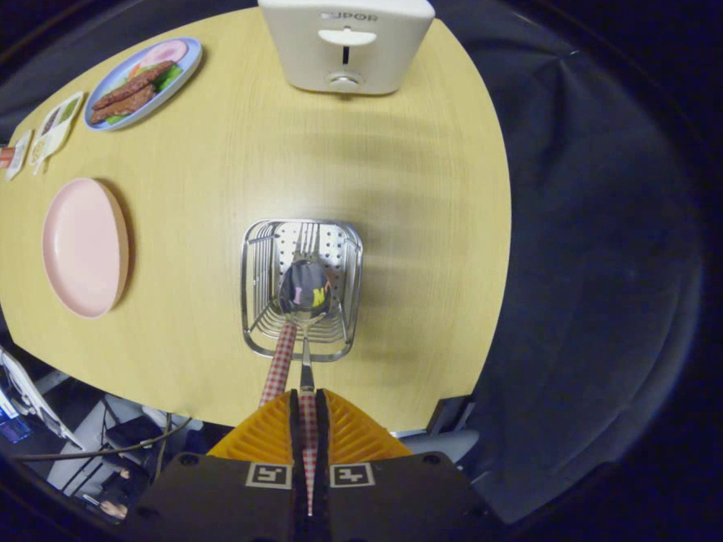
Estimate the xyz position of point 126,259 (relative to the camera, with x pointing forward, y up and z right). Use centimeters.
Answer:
(21.0, 2.0, -26.5)

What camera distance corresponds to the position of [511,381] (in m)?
0.875

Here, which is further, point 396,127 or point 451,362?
point 451,362

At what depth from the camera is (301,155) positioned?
241 millimetres

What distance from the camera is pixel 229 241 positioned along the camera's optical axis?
0.820 feet

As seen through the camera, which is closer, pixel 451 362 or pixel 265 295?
pixel 265 295

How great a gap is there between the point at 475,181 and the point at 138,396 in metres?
0.605

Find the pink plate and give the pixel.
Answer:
[85, 246]

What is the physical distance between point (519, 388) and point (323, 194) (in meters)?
1.114

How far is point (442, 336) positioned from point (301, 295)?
202 mm

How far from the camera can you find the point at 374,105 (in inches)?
9.30

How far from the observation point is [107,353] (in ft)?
0.786

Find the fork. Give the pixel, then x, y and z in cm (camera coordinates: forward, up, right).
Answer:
(280, 363), at (14.5, -6.5, -4.8)

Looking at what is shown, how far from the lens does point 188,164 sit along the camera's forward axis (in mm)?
224

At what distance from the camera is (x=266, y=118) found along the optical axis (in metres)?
0.226

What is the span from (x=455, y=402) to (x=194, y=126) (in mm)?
533

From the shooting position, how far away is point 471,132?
0.830ft

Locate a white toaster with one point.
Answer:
(346,35)

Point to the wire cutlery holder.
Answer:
(340, 277)

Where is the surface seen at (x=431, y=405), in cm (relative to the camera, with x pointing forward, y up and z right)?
(32.2, -21.7, 10.9)

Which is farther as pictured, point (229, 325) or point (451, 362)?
point (451, 362)
